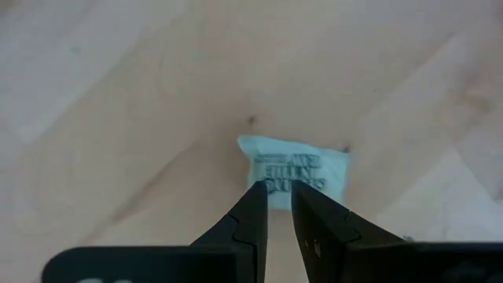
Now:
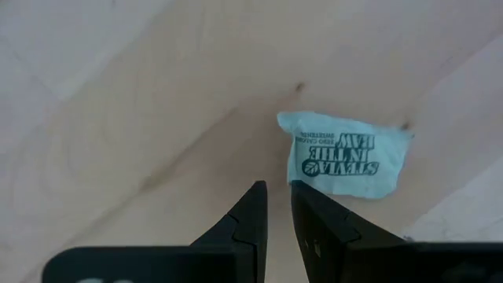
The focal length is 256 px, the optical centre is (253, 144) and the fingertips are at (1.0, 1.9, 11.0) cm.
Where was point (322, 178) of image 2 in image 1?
[278, 194]
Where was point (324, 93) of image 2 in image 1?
[275, 123]
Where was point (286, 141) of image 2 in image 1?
[245, 163]
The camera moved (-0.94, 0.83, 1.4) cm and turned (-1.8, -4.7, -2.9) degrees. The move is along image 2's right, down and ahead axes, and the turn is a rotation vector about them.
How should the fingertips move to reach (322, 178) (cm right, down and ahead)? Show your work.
In image 1: (278, 194)
Lens distortion: small
Corrected for the turn = (278, 194) rotated by (1.8, 4.7, 2.9) degrees = (297, 188)
Parallax in x = 297 - 322 = -25 px
Pixels from centre = 297 - 253 = 44 px
Depth = (focal length * move right - pixels from centre * move ahead) / parallax = (256 * (-0.94) - 44 * 1.4) / (-25) = (-240.64 - 61.6) / (-25) = -302.24 / (-25) = 12.1 cm
Right of the camera = (x - centre x) * depth / focal length = (322 - 253) * 12.1 / 256 = 3.3 cm
Down from the camera = (y - centre y) * depth / focal length = (178 - 144) * 12.1 / 256 = 1.6 cm
From the fingertips = (right, down, depth) - fingertips = (3.3, 1.6, 12.1) - (1.0, 1.9, 11.0) = (2.3, -0.3, 1.1) cm
Is that point where the fingertips would close? maybe
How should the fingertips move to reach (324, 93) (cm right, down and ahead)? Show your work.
In image 1: (275, 123)
Lens distortion: small
Corrected for the turn = (275, 123) rotated by (1.8, 4.7, 2.9) degrees = (298, 116)
Parallax in x = 298 - 324 = -26 px
Pixels from centre = 298 - 253 = 45 px
Depth = (focal length * move right - pixels from centre * move ahead) / parallax = (256 * (-0.94) - 45 * 1.4) / (-26) = (-240.64 - 63) / (-26) = -303.64 / (-26) = 11.7 cm
Right of the camera = (x - centre x) * depth / focal length = (324 - 253) * 11.7 / 256 = 3.2 cm
Down from the camera = (y - centre y) * depth / focal length = (93 - 144) * 11.7 / 256 = -2.3 cm
From the fingertips = (right, down, depth) - fingertips = (3.2, -2.3, 11.7) - (1.0, 1.9, 11.0) = (2.2, -4.2, 0.7) cm
Is that point where the fingertips would close? no
